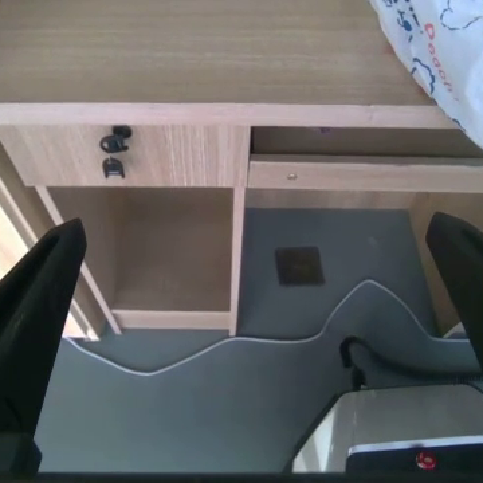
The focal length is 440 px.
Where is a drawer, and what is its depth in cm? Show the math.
Location: (181, 156)
Opposite edges: (11, 156), (247, 156)
Span in the image = 247 - 11 = 236 px
Actual span ~ 28.2 cm
Depth = focal length * actual span / span in the image = 440 * 28.2 / 236 = 52.6 cm
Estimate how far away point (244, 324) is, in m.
1.069
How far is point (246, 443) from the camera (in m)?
0.927
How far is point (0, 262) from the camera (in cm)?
70.5
